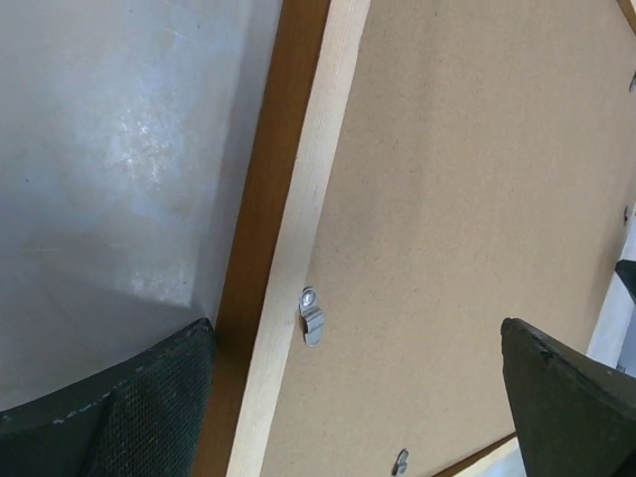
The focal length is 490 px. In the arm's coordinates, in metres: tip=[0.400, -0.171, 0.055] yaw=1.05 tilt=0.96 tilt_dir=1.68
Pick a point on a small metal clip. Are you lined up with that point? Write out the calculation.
Small metal clip: pixel (314, 318)
Spot straight below the gripper: (301, 307)
Offset right in the image ≈ 0.006 m
Offset up in the image ≈ -0.006 m
Image right, in the arm's axes = (cos(yaw), sin(yaw)) = (cos(1.05), sin(1.05)) = (0.498, 0.867)
Image up, in the arm's axes = (-sin(yaw), cos(yaw)) = (-0.867, 0.498)
Move = offset right × image right + offset up × image up = 0.006 × (0.498, 0.867) + (-0.006) × (-0.867, 0.498) = (0.008, 0.002) m
Goal = tip + move = (0.400, -0.171) + (0.008, 0.002) = (0.408, -0.169) m
Length of the move = √(0.008² + 0.002²) = 0.008 m
Lined up (within 0.02 m)? 0.008 < 0.02, so yes
